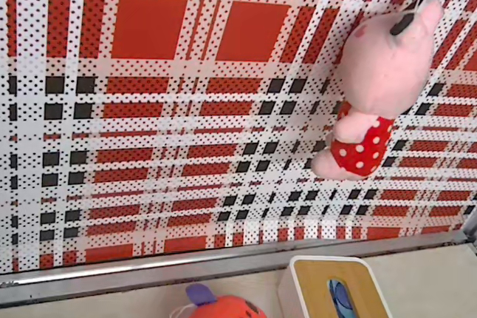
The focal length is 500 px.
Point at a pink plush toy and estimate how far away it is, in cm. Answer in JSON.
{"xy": [388, 51], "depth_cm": 48.8}
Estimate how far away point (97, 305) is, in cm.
63.9
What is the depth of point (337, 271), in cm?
69.1
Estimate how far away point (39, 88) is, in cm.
50.3
